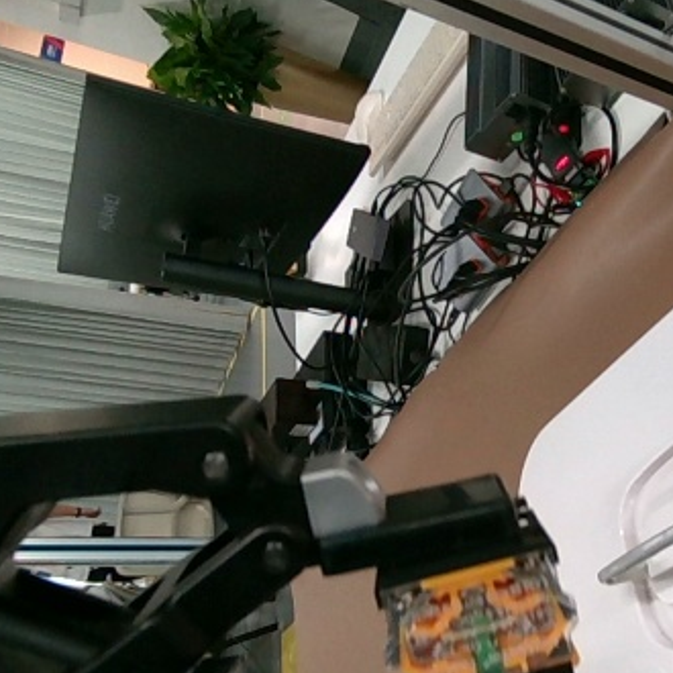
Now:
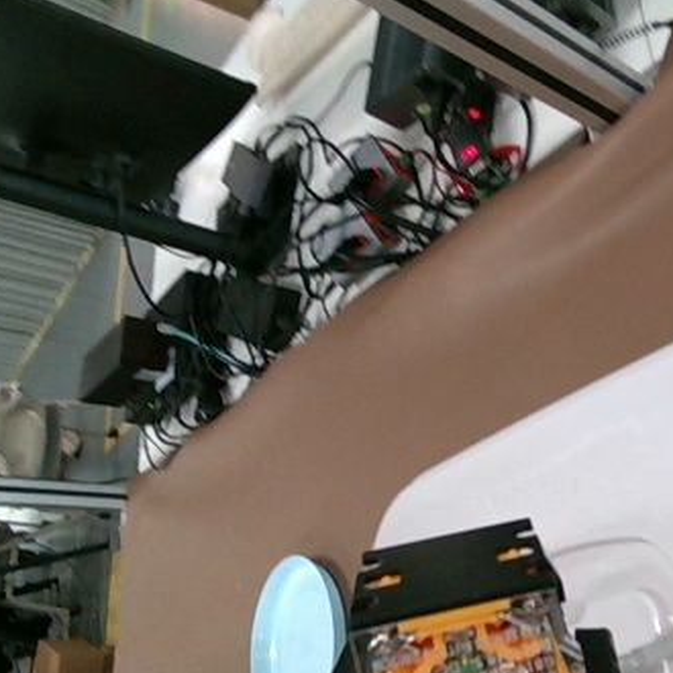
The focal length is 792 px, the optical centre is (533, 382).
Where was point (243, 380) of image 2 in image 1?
[385, 419]
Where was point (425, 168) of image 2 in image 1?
[525, 189]
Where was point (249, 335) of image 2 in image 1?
[387, 375]
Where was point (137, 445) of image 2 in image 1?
hidden
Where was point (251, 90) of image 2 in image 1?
[366, 153]
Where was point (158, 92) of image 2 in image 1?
[288, 167]
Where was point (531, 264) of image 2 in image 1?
[631, 244]
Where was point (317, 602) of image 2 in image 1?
hidden
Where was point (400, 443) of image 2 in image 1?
[534, 436]
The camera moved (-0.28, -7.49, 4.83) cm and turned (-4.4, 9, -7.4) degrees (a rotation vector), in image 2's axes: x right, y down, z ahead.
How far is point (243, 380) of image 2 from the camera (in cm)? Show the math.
Same point in image 1: (385, 419)
Lens distortion: small
Without the rotation = (385, 419) rotated by (4.4, -9, 7.4) degrees = (252, 330)
Shift in y = 330 - 380 = -50 px
Pixels from centre = 330 - 382 = -52 px
Depth = (focal length × move down - pixels from centre × move ahead) / shift = (792 × (-7.49) - (-52) × 4.83) / (-50) = (-5932.08 - (-251.16)) / (-50) = -5680.92 / (-50) = 113.6 cm
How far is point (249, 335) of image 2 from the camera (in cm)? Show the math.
Same point in image 1: (387, 375)
Lens distortion: small
Without the rotation = (387, 375) rotated by (4.4, -9, 7.4) degrees = (259, 284)
Shift in y = 284 - 335 = -51 px
Pixels from centre = 284 - 382 = -98 px
Depth = (focal length × move down - pixels from centre × move ahead) / shift = (792 × (-7.49) - (-98) × 4.83) / (-51) = (-5932.08 - (-473.34)) / (-51) = -5458.74 / (-51) = 107.0 cm
